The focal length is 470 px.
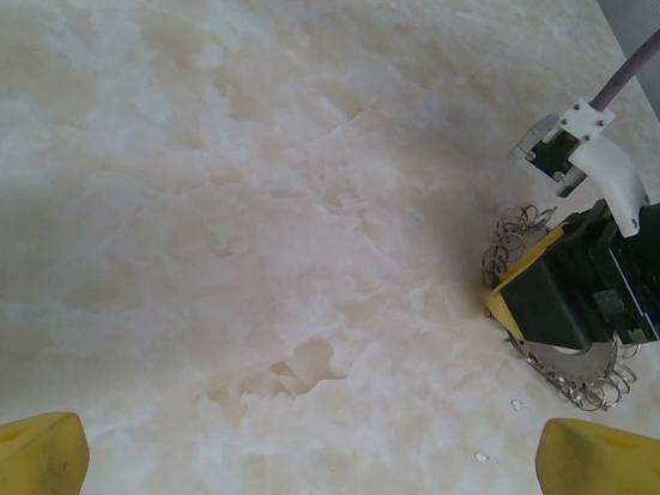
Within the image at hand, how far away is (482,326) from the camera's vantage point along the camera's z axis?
33.3 centimetres

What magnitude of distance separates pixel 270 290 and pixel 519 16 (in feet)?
1.536

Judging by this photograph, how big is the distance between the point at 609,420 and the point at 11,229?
1.364ft

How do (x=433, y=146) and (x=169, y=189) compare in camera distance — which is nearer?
(x=169, y=189)

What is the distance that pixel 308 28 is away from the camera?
36.2cm

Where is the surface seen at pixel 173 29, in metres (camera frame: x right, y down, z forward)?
(-0.100, -0.138, 0.299)

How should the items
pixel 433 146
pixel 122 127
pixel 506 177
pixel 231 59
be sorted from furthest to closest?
pixel 506 177 > pixel 433 146 > pixel 231 59 > pixel 122 127

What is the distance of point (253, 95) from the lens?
0.311 meters

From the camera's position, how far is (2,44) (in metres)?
0.240

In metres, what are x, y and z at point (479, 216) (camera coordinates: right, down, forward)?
(0.117, -0.024, 0.377)

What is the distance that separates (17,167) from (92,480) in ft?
0.490

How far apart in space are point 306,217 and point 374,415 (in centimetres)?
12.4

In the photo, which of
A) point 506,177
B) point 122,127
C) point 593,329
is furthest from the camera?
point 506,177

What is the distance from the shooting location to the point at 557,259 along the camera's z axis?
0.276m

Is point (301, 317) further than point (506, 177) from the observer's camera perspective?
No

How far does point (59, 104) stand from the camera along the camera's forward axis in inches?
9.57

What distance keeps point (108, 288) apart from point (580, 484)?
0.674 ft

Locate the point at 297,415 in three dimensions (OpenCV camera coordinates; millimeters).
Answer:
(-17, 88, 243)

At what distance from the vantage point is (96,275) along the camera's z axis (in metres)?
0.220

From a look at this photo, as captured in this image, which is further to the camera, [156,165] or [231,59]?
[231,59]

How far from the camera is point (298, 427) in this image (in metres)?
0.241

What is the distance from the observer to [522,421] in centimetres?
31.9

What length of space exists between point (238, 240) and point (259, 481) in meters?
0.126
